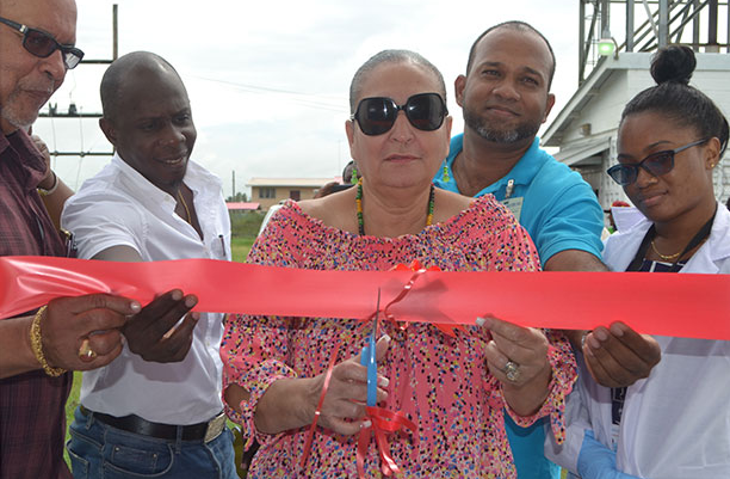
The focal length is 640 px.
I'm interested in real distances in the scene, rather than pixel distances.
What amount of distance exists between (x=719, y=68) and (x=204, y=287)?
16.4m

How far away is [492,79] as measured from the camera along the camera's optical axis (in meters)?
2.87

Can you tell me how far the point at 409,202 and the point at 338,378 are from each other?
0.69 m

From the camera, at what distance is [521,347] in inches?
69.1

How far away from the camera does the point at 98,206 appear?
104 inches

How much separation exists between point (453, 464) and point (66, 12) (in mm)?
2026

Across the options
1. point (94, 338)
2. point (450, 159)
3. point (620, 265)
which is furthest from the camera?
point (450, 159)

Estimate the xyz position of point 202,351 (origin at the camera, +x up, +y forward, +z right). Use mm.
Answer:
(-505, 2841, -733)

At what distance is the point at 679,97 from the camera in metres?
2.54

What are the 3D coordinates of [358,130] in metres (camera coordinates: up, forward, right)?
(0.35, 2.05, -0.02)

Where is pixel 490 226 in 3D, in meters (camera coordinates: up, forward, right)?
(0.04, 2.01, 0.39)

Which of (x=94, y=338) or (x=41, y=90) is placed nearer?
(x=94, y=338)

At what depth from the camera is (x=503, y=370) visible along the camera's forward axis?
1.76 meters

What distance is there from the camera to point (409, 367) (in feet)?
6.18

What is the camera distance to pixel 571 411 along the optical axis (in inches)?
105

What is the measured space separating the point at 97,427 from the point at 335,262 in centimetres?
144

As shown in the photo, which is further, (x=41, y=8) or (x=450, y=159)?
(x=450, y=159)

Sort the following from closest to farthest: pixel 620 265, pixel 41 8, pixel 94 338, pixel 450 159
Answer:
pixel 94 338, pixel 41 8, pixel 620 265, pixel 450 159

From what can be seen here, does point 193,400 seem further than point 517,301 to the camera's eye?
Yes

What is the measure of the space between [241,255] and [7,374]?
1022 inches

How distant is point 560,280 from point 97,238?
5.64 ft

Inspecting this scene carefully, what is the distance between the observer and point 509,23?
2930 mm

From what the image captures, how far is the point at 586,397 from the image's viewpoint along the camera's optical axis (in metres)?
2.62
